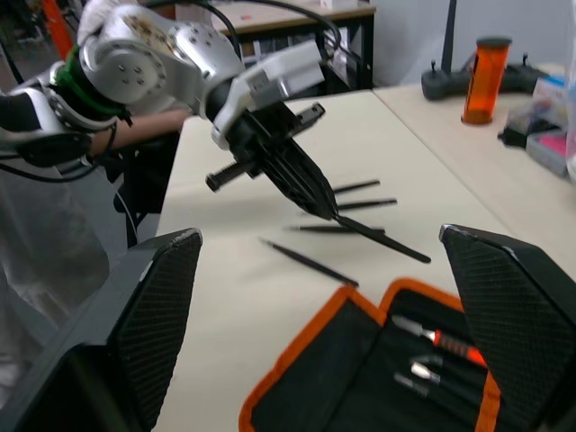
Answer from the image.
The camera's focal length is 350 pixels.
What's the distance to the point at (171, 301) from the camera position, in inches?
3.1
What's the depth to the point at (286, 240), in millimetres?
393
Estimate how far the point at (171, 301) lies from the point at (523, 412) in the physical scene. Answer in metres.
0.076
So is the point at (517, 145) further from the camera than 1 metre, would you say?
No
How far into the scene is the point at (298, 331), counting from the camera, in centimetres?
30.2
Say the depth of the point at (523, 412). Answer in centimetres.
6.9
